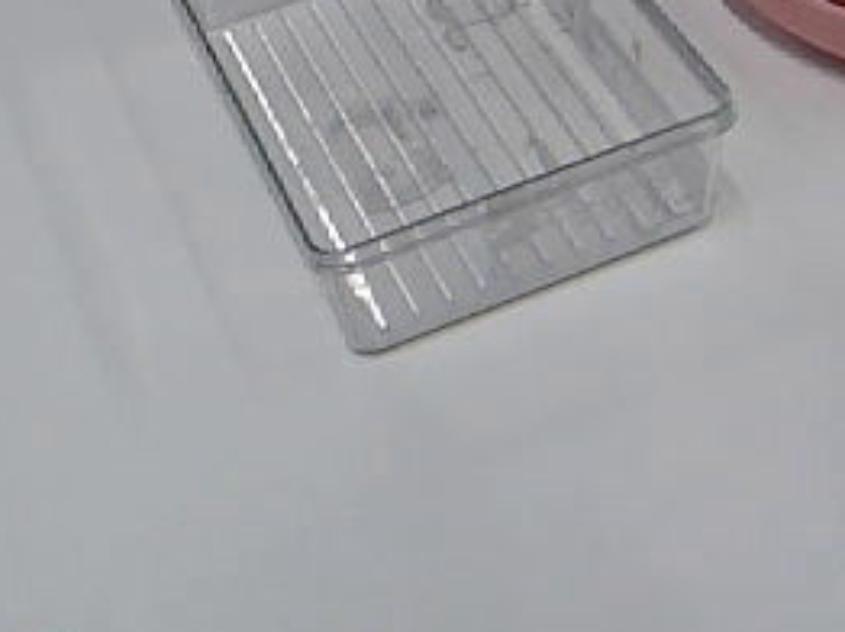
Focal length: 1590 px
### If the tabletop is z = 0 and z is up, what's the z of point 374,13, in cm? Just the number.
0.0

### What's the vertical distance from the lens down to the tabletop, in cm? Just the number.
35.9

